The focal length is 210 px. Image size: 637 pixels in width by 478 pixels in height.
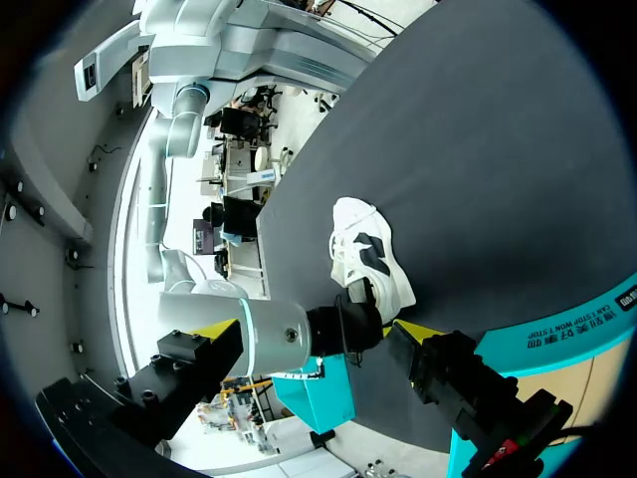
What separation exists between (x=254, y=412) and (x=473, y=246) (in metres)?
3.31

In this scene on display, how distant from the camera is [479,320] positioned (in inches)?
9.67

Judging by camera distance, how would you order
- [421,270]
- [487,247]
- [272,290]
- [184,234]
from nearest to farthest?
[487,247] < [421,270] < [272,290] < [184,234]

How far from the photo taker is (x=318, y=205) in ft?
2.12

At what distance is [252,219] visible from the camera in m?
2.42

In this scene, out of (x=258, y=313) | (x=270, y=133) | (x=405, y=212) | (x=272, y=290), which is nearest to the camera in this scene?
(x=258, y=313)

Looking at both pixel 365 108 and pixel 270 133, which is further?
pixel 270 133

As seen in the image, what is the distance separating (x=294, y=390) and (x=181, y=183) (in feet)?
12.13

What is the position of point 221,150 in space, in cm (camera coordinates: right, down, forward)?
(-177.4, -173.9, 336.6)

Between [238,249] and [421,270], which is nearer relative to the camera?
[421,270]

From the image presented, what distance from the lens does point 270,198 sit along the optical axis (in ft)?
3.40

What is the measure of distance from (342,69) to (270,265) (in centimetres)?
98.5

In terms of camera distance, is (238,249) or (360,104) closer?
(360,104)

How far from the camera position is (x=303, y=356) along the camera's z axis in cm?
21.9

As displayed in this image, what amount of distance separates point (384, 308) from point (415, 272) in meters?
0.09

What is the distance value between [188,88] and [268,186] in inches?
118.39

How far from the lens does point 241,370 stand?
18.2 centimetres

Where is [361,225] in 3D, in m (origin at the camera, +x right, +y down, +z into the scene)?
(0.092, -0.038, 0.419)

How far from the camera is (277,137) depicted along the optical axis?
3050 millimetres

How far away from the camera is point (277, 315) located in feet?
0.73

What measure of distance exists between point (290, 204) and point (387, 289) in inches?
22.54

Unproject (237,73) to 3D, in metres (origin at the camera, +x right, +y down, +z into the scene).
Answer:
(-0.274, -0.592, 0.510)

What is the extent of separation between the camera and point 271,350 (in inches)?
7.80
